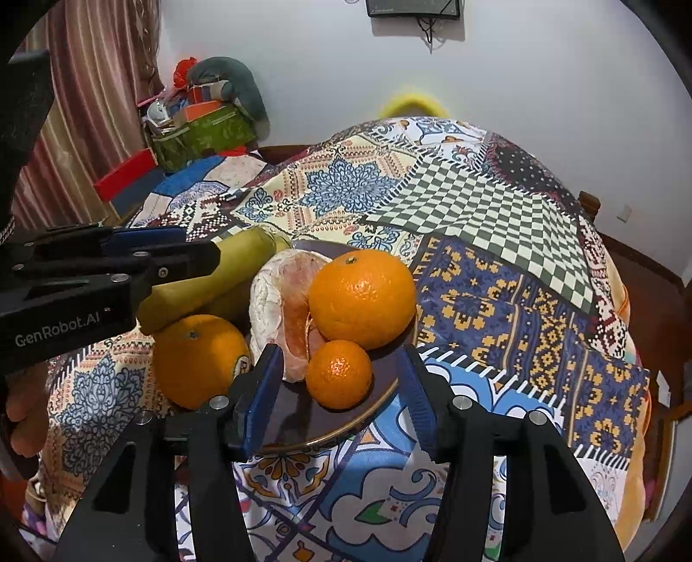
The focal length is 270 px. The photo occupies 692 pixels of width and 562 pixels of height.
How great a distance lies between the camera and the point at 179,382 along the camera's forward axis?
4.79 inches

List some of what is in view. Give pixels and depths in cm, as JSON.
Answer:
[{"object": "plate", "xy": [346, 425], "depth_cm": 12.2}, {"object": "small tangerine", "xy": [339, 373], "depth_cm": 12.8}]

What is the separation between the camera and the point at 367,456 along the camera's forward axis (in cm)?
12.3

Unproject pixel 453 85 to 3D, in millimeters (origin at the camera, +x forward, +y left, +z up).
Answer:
(859, -510, 894)

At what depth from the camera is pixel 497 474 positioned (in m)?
0.101

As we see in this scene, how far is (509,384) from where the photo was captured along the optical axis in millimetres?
139

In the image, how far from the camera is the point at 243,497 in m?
0.112

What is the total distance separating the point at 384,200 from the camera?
1.045 ft

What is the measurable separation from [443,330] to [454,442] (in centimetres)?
12.0

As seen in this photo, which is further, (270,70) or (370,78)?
(270,70)

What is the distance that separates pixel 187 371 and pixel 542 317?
0.800ft

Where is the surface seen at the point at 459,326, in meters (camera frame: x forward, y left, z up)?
(0.175, -0.086, -0.028)

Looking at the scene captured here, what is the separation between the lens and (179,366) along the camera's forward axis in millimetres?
123

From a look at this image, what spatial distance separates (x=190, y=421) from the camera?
2.76 inches

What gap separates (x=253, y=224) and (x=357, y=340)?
0.748ft

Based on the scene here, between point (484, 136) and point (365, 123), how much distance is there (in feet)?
0.845

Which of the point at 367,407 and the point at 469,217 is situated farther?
the point at 469,217

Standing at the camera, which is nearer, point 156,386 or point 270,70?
point 156,386
